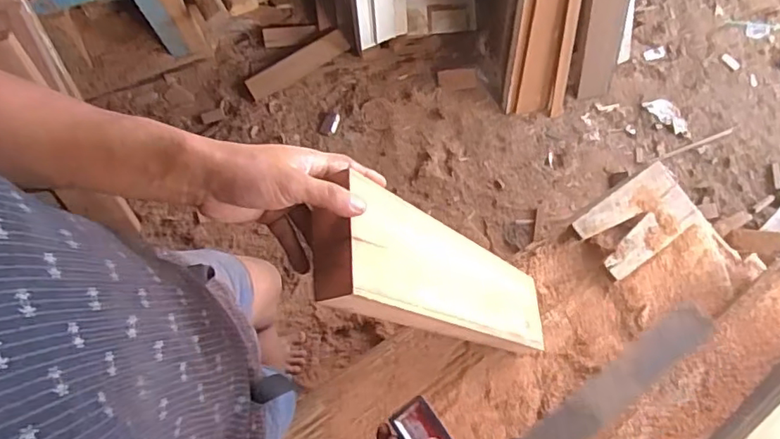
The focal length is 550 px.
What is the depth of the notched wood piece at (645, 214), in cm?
92.9
